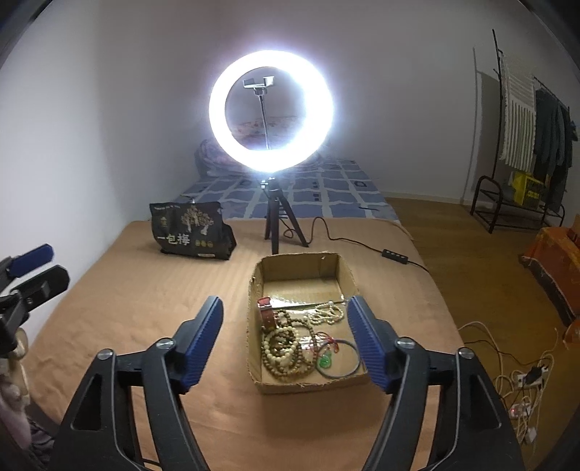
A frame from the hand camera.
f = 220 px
- the black snack bag seen at <191, 236> distance to camera: 537 millimeters
- the small black tripod seen at <277, 221> camera depth: 507 millimeters
- the brown leather strap seen at <267, 313> / the blue checked sheet seen at <326, 195> distance: 697 millimeters
- nearer the camera, the brown leather strap seen at <267, 313> or the cardboard box seen at <300, 386>: the cardboard box
- farther from viewpoint the spot at <435, 121> vs the blue checked sheet seen at <326, 195>: the spot at <435, 121>
- point-to-point distance the small black tripod seen at <277, 221>–the cardboard box seen at <300, 386>: 360 millimeters
- sensor-to-spot at <334, 230> distance: 644 millimeters
